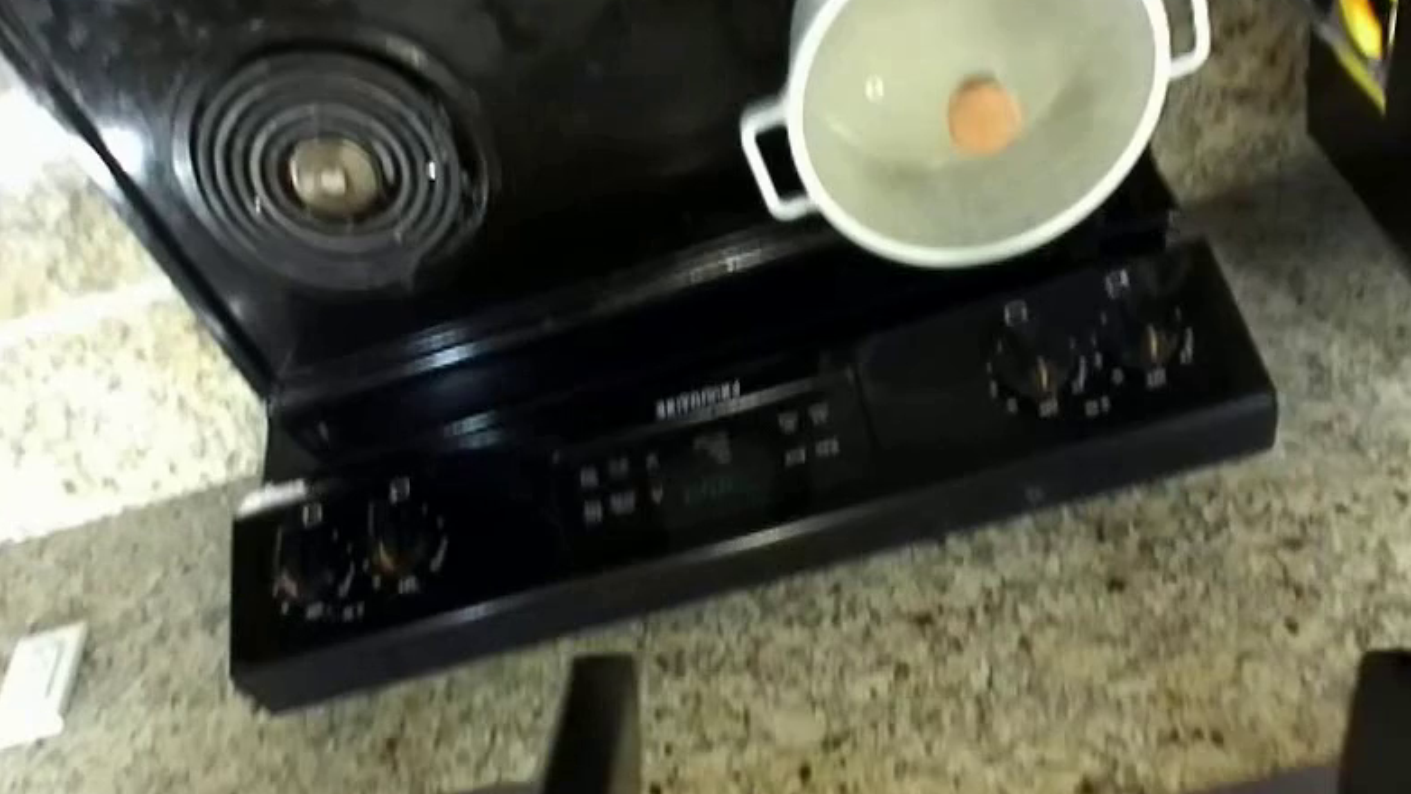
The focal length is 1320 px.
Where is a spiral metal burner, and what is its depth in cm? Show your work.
Pixel: (325, 152)
Opposite edges: (249, 58), (411, 282)
Apparent size = sqrt((411 - 249)^2 + (282 - 58)^2) = 276 px
True size ≈ 19.2 cm
Distance = focal length * true size / apparent size = 1320 * 19.2 / 276 = 91.8 cm
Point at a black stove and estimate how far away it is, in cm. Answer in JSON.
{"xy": [630, 401], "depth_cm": 99.8}
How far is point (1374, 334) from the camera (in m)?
0.996
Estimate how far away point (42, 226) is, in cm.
103.6
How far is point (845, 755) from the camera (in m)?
0.884
